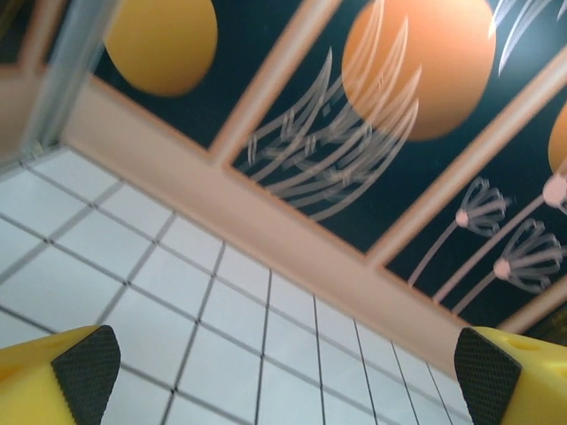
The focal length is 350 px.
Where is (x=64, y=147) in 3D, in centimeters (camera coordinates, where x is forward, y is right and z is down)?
(55.6, -34.8, -10.8)

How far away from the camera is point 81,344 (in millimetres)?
79

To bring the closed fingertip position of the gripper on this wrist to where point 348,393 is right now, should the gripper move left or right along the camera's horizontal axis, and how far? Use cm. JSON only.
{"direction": "right", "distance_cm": 9.7}

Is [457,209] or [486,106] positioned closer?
[486,106]

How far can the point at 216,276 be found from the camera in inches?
21.23

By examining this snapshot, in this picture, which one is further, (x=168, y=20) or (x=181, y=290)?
(x=168, y=20)

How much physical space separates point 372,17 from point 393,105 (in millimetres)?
132

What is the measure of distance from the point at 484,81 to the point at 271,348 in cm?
51.2

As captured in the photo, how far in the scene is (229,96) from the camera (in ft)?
1.819

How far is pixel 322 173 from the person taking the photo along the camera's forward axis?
1.983ft

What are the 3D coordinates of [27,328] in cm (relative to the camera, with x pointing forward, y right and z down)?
(31.7, -23.3, 10.4)

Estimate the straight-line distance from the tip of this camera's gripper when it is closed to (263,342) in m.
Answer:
0.424

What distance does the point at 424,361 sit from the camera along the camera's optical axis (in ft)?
2.426

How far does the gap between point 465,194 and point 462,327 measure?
1.008ft

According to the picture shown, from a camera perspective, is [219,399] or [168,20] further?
[168,20]

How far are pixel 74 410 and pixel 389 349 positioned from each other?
702mm

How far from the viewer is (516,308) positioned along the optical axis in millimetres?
719

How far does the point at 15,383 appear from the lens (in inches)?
2.48

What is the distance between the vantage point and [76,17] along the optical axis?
47.4cm

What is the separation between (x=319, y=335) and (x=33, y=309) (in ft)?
1.336

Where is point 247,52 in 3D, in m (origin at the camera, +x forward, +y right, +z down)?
(0.526, -0.052, -0.244)

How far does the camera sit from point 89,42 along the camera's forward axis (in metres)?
0.505

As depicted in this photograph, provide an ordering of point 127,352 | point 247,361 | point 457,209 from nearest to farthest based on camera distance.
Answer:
point 127,352 → point 247,361 → point 457,209

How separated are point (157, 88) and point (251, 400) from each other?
470mm

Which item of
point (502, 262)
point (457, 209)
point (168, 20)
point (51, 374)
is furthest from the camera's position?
point (502, 262)

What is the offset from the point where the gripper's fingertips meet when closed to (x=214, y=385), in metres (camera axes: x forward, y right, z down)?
(0.296, -0.076, 0.157)

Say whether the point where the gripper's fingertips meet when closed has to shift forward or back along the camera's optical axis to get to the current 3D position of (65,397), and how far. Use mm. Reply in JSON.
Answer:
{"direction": "back", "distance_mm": 20}
